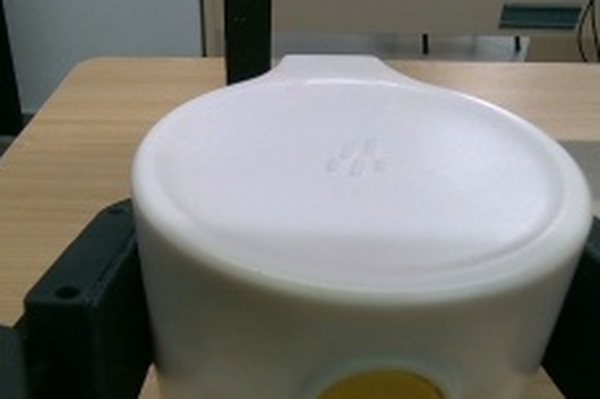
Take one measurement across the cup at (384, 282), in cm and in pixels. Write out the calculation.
Real size ≈ 5.2 cm
Endpoints: (144, 282), (567, 282)
Apparent size = 567 - 144 = 423 px
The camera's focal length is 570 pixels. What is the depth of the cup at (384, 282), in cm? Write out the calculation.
Distance = focal length × real size / apparent size = 570 × 5.2 / 423 = 7.0 cm
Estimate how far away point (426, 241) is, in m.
0.065
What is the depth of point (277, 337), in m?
0.062
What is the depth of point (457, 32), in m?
1.487
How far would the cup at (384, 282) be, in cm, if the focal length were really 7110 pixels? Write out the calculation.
Distance = focal length × real size / apparent size = 7110 × 5.2 / 423 = 87.4 cm
